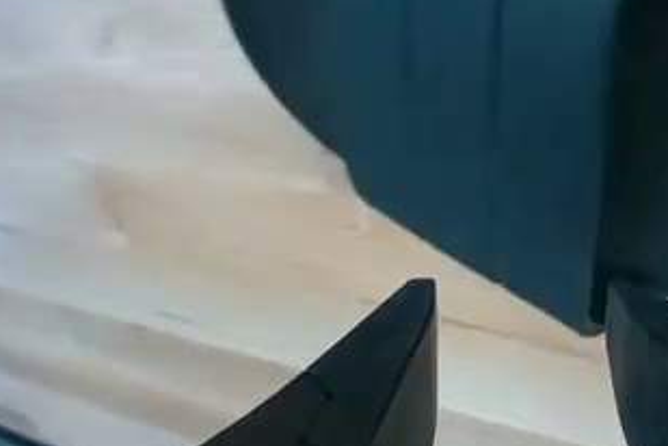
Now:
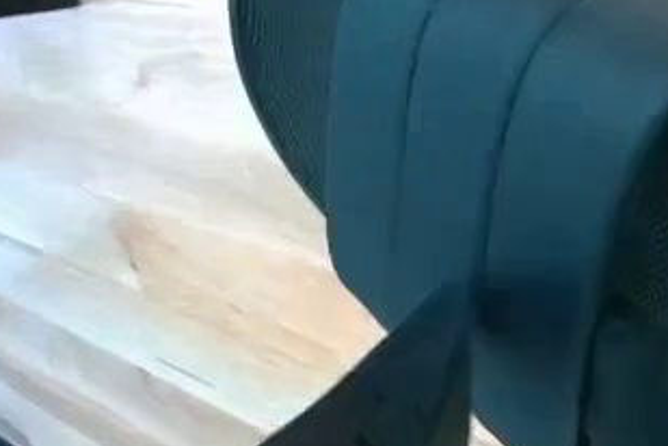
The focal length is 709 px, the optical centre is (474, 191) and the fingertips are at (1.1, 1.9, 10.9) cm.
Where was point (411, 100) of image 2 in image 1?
[411, 8]
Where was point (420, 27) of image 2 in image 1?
out of view
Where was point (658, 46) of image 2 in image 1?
out of view
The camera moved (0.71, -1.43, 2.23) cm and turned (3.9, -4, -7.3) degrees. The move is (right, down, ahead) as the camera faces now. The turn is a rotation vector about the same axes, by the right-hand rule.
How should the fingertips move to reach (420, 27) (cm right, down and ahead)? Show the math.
In image 1: out of view, so can't triangulate
Depth by eye ≈ 11.3 cm
Right of the camera = (x - centre x) · depth / focal length = (420 - 474) · 11.3 / 709 = -0.9 cm
Down from the camera = (y - centre y) · depth / focal length = (27 - 191) · 11.3 / 709 = -2.6 cm
From the fingertips = (right, down, depth) - fingertips = (-0.9, -2.6, 11.3) - (1.1, 1.9, 10.9) = (-2.0, -4.5, 0.4) cm
Would the fingertips close on that exact spot? no
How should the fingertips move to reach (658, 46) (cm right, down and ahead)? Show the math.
In image 1: out of view, so can't triangulate
Depth by eye ≈ 9.2 cm
Right of the camera = (x - centre x) · depth / focal length = (658 - 474) · 9.2 / 709 = 2.4 cm
Down from the camera = (y - centre y) · depth / focal length = (46 - 191) · 9.2 / 709 = -1.9 cm
From the fingertips = (right, down, depth) - fingertips = (2.4, -1.9, 9.2) - (1.1, 1.9, 10.9) = (1.3, -3.8, -1.7) cm
Would the fingertips close on that exact spot? no
